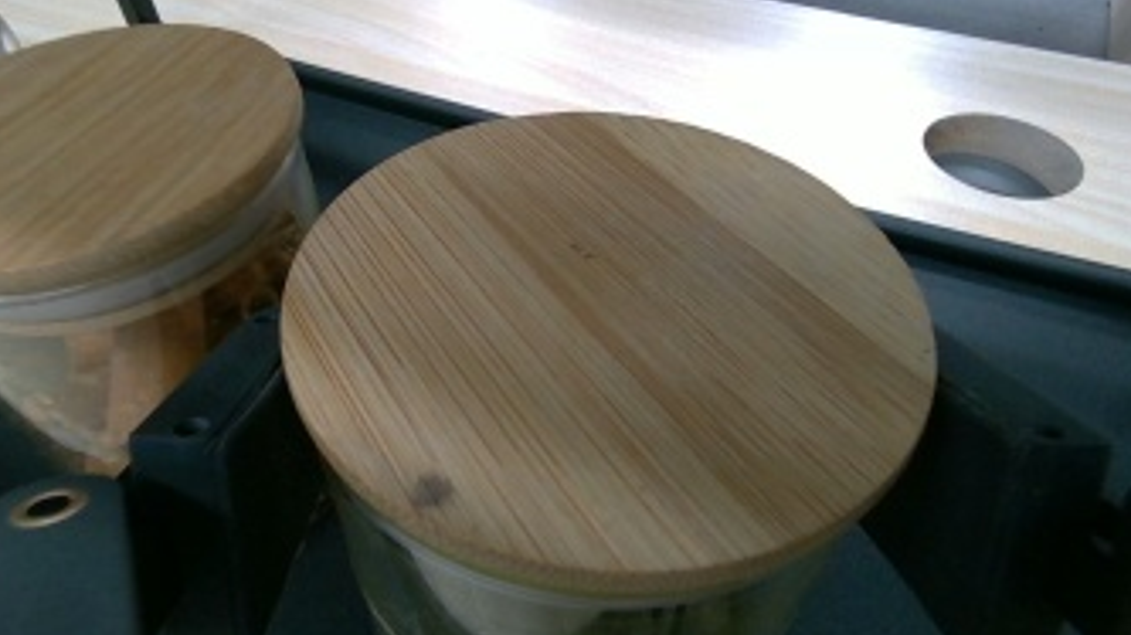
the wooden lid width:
6.4 centimeters.
